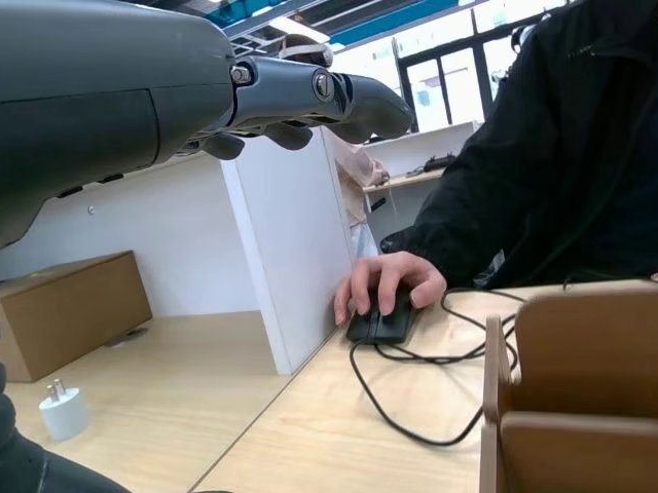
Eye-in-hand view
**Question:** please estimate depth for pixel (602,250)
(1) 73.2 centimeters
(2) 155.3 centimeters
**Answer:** (1)

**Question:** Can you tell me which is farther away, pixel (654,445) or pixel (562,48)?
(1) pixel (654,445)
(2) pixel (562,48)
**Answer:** (2)

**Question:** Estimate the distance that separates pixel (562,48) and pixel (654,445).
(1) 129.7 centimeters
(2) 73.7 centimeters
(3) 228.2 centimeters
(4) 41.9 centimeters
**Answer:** (2)

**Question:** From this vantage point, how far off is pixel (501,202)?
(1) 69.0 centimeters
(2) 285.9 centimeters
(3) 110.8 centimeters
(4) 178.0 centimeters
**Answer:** (1)

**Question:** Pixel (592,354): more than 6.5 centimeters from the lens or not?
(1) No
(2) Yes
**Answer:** (2)

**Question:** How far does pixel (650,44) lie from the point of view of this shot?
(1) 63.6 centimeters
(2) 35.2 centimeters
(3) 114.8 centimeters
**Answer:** (1)

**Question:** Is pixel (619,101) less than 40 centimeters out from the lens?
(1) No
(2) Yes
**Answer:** (1)

